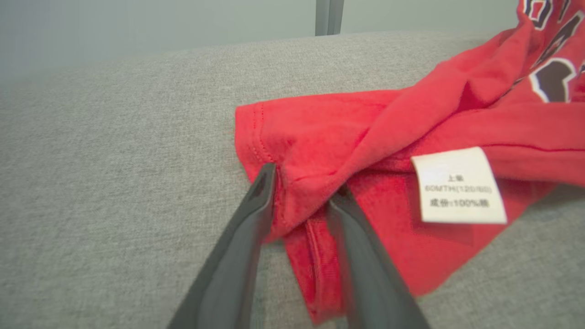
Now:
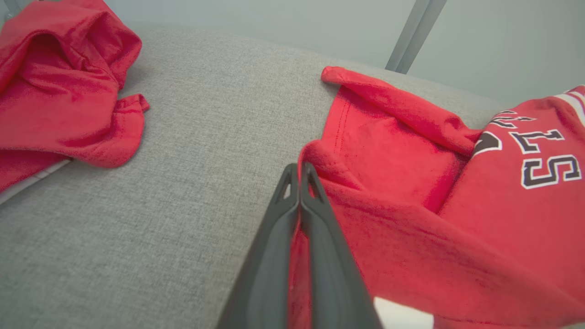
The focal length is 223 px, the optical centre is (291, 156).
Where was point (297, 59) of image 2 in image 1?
[174, 69]
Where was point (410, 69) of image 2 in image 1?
[341, 27]
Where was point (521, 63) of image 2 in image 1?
out of view
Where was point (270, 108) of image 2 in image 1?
[117, 166]
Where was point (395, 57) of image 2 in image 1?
[320, 20]
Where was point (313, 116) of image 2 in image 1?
[184, 154]
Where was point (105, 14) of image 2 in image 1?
out of view
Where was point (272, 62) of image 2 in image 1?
[135, 86]
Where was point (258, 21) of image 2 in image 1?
[153, 31]
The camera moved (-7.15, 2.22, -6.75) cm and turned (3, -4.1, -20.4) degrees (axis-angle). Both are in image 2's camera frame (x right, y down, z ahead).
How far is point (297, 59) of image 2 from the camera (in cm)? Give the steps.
Match in image 1: (174, 69)
Lens distortion: small
Without the rotation = (174, 69) rotated by (-3, 4.1, 20.4) degrees = (229, 54)
Disparity in x = 229 - 297 = -68 px
Pixels from centre = 229 - 291 = -62 px
Depth = (focal length × move right - pixels from centre × move ahead) / disparity = (223 × (-7.15) - (-62) × (-6.75)) / (-68) = (-1594.45 - 418.5) / (-68) = -2012.95 / (-68) = 29.6 cm
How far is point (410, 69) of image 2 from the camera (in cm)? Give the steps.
Match in image 1: (341, 27)
Lens distortion: small
Without the rotation = (341, 27) rotated by (-3, 4.1, 20.4) degrees = (396, 67)
Disparity in x = 396 - 410 = -14 px
Pixels from centre = 396 - 291 = 105 px
Depth = (focal length × move right - pixels from centre × move ahead) / disparity = (223 × (-7.15) - 105 × (-6.75)) / (-14) = (-1594.45 - (-708.75)) / (-14) = -885.7 / (-14) = 63.3 cm
